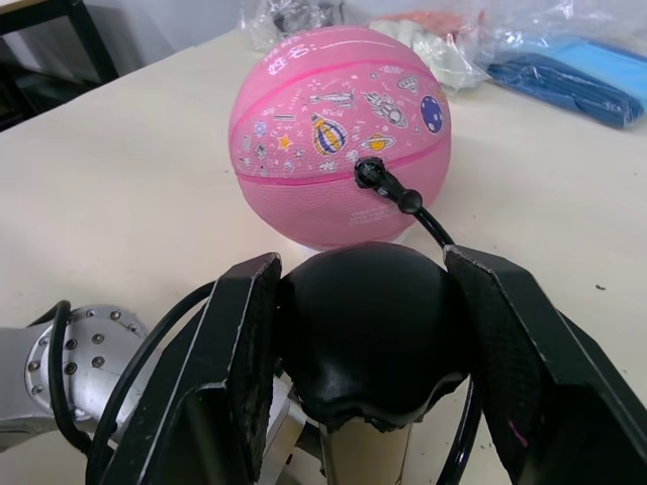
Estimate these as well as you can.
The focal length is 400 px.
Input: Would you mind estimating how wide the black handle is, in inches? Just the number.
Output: 1.6
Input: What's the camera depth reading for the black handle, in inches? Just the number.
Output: 3.0
